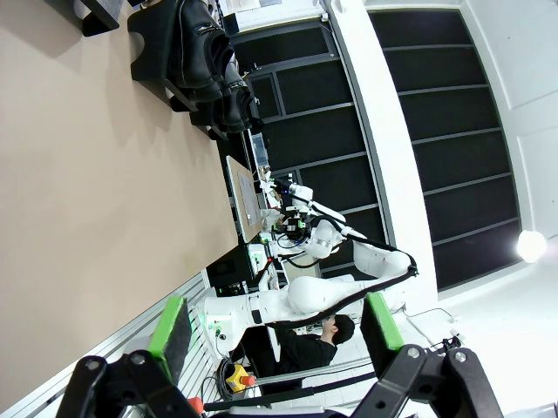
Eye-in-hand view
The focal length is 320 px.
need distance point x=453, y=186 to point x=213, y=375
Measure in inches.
Measured in 3D, the distance from point x=453, y=186 to point x=213, y=375 is 175.1 inches.
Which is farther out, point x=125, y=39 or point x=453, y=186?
Of point x=125, y=39 and point x=453, y=186, the camera is farther from point x=453, y=186.
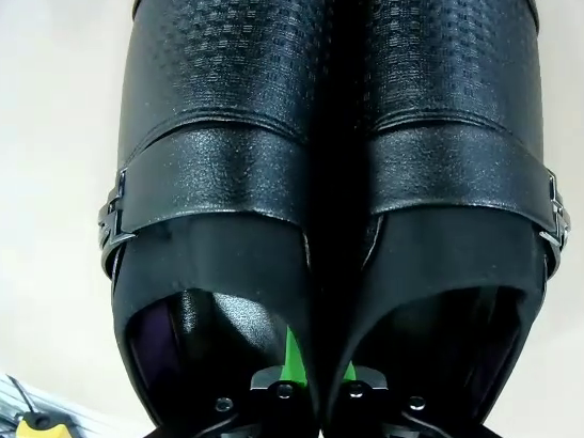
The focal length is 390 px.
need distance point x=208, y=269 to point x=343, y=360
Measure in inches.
Measured in 3D, the distance from point x=208, y=269 to point x=343, y=360 is 1.6 inches.
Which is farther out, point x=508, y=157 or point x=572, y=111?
Of point x=508, y=157 and point x=572, y=111, the camera is farther from point x=572, y=111.
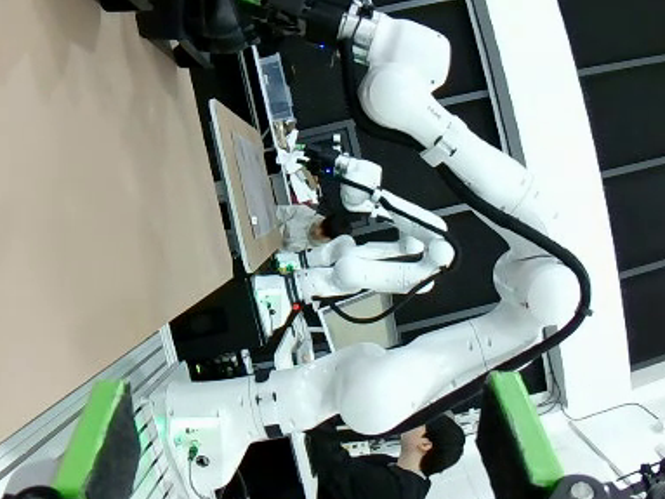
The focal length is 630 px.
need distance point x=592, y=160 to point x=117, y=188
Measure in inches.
Measured in 3D, the distance from point x=592, y=160 to point x=117, y=188 is 163.4 inches.
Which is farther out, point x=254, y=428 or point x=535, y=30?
Of point x=254, y=428 and point x=535, y=30, the camera is farther from point x=535, y=30.
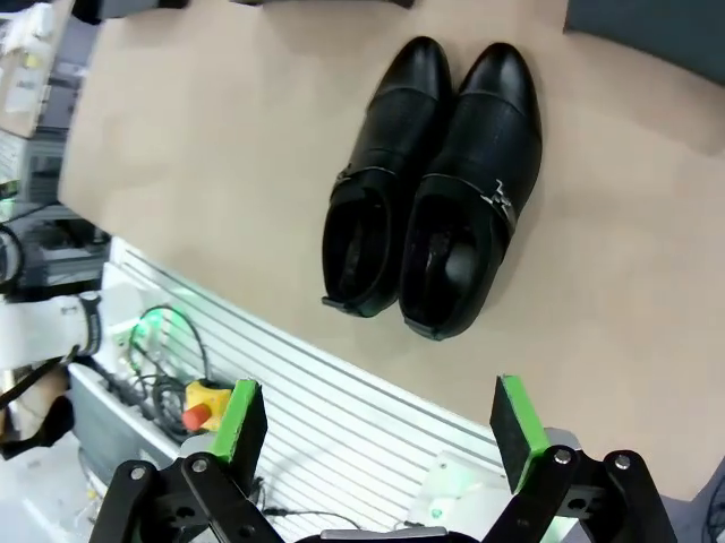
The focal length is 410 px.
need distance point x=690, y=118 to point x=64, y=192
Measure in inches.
Measured in 3D, the distance from point x=690, y=118 to point x=64, y=192 is 40.8 inches.
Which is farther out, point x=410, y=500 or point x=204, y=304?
Of point x=410, y=500 and point x=204, y=304, the camera is farther from point x=204, y=304.
